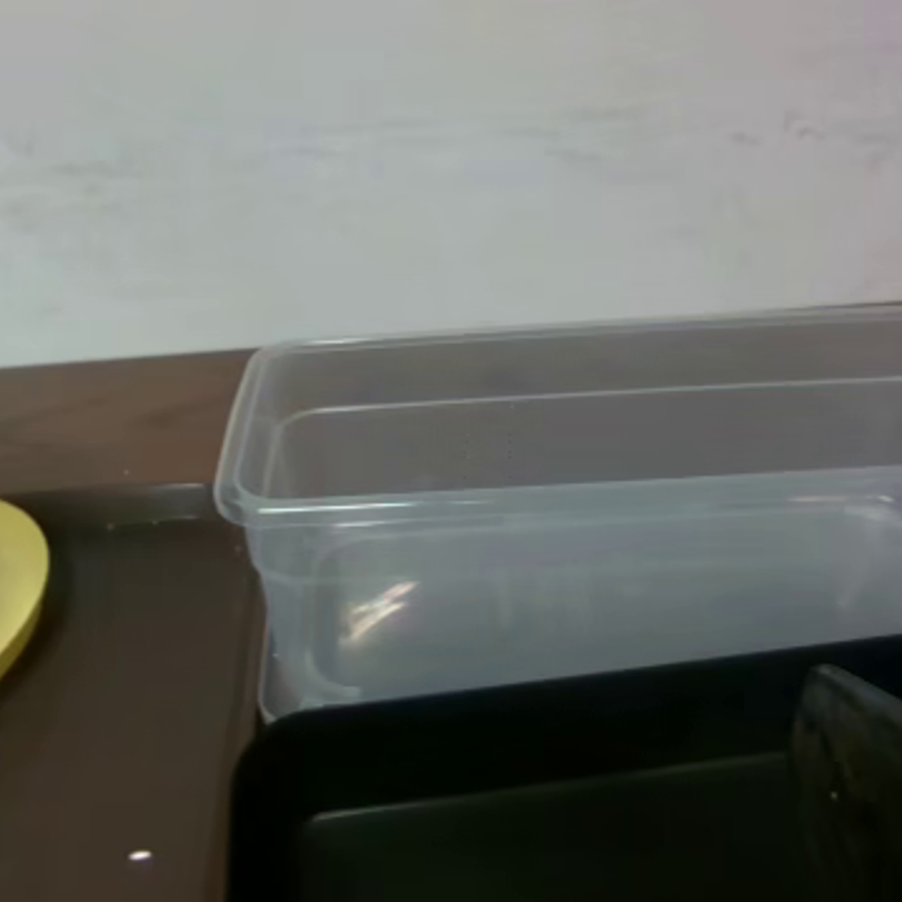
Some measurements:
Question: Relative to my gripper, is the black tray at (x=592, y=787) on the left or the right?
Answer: right

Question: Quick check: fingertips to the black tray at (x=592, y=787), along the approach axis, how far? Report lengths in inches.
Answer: 5.0

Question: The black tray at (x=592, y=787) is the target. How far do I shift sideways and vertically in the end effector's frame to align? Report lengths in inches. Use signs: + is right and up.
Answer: (2.8, -5.7)

